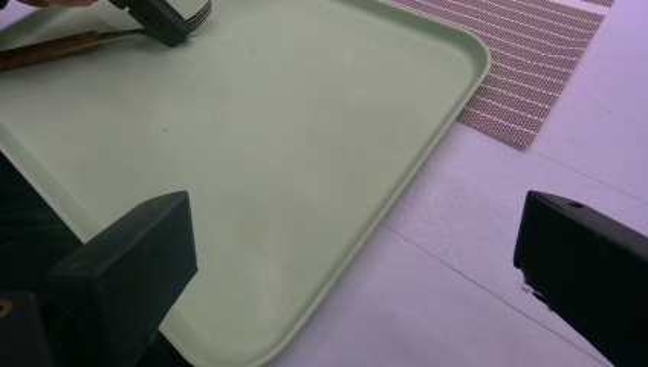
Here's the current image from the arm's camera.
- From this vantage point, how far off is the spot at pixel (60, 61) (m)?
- 0.287 metres.
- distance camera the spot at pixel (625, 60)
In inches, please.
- 8.9 inches.
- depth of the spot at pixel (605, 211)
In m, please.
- 0.178 metres.
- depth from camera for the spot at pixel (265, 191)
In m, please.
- 0.202 metres.
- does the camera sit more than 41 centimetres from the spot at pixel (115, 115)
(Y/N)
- N.
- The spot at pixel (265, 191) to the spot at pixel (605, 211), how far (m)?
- 0.190 metres.
